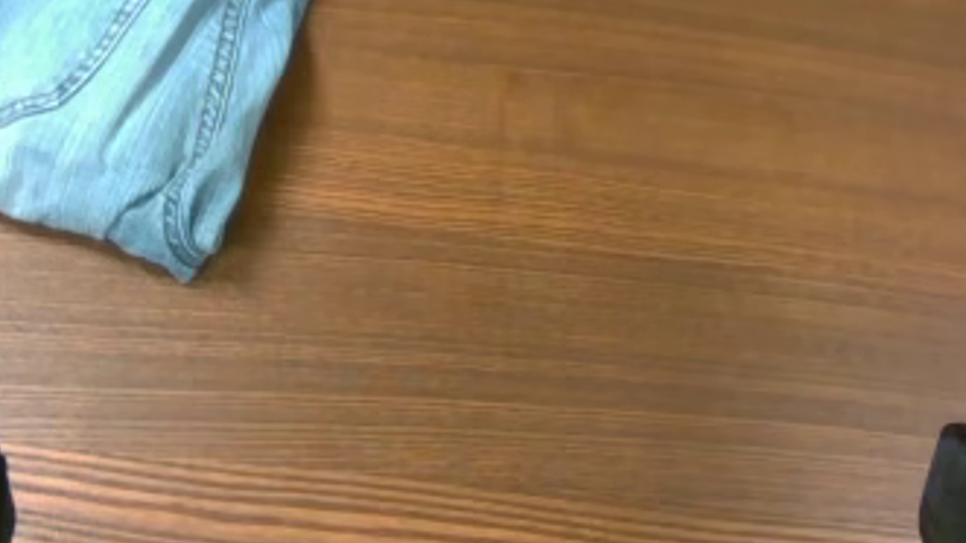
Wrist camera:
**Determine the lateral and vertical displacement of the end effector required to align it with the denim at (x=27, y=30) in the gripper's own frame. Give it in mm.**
left 210 millimeters, down 78 millimeters

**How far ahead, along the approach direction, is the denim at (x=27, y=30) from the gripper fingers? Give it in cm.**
34.7 centimeters

